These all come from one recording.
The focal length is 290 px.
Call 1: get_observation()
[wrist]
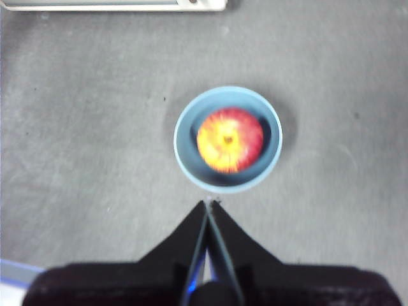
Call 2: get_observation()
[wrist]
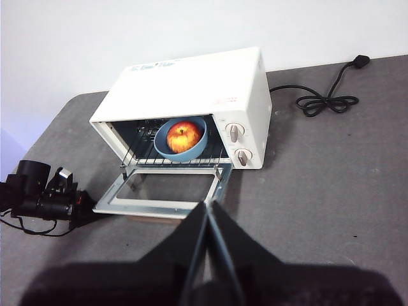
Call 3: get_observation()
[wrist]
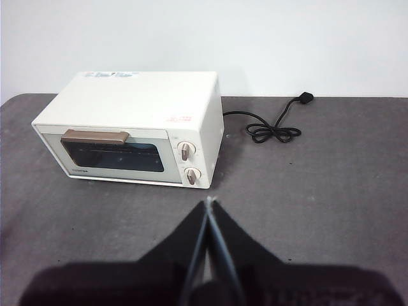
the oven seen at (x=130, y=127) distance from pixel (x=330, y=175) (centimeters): 46.6
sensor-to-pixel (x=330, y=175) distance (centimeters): 68.0
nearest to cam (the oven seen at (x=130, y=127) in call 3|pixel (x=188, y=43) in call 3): oven seen at (x=130, y=127) in call 3
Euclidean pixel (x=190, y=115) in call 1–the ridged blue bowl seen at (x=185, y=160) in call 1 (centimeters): 5.6
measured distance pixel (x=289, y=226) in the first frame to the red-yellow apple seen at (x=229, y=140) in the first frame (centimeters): 12.6
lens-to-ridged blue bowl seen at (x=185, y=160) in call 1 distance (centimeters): 33.1
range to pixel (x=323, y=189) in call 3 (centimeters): 65.2
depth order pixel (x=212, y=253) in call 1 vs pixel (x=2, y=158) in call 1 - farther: pixel (x=2, y=158) in call 1
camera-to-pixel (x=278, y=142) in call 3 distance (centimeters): 77.4
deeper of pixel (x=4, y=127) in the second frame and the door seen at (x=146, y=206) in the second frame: pixel (x=4, y=127) in the second frame
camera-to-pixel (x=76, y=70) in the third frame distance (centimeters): 95.8
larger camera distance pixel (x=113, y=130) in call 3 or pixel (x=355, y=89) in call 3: pixel (x=355, y=89) in call 3
